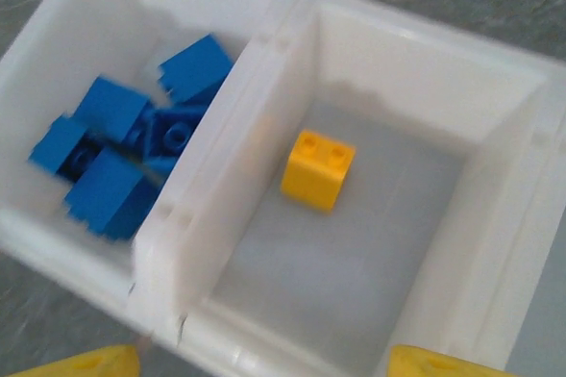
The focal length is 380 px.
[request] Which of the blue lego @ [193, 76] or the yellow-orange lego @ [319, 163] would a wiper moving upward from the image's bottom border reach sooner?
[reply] the yellow-orange lego
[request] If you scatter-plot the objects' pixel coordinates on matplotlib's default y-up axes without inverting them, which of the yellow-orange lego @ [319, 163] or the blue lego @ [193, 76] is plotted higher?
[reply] the yellow-orange lego
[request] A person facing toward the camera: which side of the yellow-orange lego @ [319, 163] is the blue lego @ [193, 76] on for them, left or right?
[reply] right
